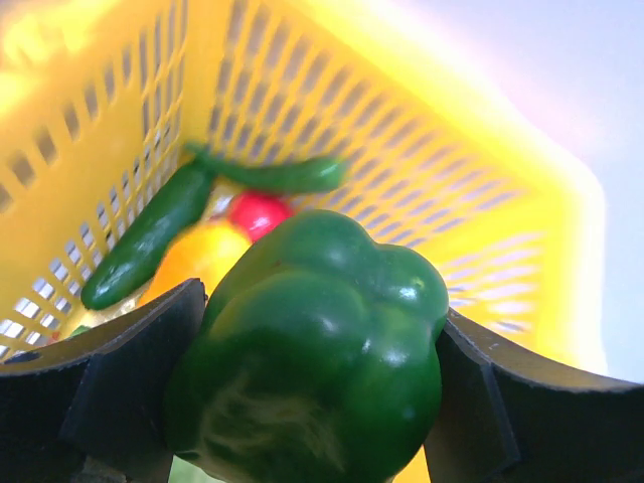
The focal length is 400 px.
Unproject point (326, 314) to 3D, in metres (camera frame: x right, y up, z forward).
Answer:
(0.001, -0.014, 0.079)

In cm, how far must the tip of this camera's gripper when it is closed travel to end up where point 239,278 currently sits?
5.0

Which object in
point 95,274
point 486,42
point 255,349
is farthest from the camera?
point 95,274

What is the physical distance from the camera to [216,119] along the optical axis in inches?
13.65

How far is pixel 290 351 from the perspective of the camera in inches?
3.05

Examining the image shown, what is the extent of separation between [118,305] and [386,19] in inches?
11.95

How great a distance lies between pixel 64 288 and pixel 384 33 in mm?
286

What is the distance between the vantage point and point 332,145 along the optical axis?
1.084 ft

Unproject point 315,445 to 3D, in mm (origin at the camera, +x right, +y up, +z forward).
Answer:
(-1, -44, 86)

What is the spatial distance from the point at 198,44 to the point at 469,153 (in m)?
0.212

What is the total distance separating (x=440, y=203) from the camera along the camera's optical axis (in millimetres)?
342

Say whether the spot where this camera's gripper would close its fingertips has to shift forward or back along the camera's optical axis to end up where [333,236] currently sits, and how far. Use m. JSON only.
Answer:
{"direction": "back", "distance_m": 0.056}

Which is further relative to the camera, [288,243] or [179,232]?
[179,232]

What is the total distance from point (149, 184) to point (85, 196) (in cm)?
10.0

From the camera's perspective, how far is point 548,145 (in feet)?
0.935

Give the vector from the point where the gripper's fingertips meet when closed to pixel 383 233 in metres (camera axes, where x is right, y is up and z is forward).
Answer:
(0.070, 0.028, 0.250)

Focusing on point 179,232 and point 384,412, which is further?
point 179,232

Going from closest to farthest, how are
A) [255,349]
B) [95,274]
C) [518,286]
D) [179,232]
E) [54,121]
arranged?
[255,349] < [54,121] < [518,286] < [95,274] < [179,232]

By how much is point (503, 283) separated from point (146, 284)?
0.962 ft

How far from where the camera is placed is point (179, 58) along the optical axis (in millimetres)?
280

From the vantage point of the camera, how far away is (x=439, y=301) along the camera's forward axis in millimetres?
99

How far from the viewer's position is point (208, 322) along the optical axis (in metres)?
0.101

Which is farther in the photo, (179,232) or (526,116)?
(179,232)

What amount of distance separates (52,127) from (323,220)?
165 mm

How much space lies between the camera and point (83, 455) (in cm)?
7.2

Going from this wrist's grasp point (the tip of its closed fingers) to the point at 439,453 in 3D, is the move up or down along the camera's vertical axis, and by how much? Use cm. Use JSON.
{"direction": "down", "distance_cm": 3.7}

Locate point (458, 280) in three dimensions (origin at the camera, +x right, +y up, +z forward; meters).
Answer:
(0.118, -0.031, 0.337)
